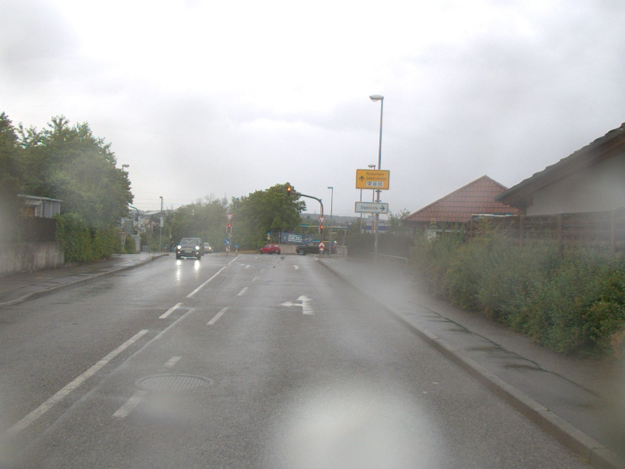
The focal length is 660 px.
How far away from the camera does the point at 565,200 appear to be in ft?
51.1

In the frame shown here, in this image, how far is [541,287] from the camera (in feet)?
31.0

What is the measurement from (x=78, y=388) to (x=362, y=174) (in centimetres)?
2601

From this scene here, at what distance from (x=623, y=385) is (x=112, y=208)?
1210 inches

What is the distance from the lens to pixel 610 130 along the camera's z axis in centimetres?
1320

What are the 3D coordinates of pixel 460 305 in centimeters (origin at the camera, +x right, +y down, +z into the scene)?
(309, 142, 1390)

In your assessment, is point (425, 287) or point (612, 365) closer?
point (612, 365)

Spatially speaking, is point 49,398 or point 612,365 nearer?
point 49,398

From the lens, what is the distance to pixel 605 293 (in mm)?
8068

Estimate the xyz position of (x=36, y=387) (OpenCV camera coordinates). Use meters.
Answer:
(-2.73, 1.44, 6.52)

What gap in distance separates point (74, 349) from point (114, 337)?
98cm

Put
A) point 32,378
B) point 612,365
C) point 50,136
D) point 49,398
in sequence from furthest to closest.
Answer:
point 50,136 > point 612,365 > point 32,378 > point 49,398

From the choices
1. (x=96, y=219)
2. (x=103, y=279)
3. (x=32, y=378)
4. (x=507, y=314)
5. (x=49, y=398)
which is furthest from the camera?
(x=96, y=219)

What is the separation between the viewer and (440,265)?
16204 millimetres

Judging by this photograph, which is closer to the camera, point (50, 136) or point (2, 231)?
point (2, 231)

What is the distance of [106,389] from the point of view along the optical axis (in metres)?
6.44

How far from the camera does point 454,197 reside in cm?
3834

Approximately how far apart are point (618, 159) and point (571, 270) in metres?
6.11

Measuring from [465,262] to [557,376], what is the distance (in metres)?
6.85

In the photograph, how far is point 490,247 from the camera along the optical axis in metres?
13.5

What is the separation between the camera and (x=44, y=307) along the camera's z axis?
1338 cm

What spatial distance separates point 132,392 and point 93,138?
161ft

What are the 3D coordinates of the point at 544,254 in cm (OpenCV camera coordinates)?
(388, 32, 1117)
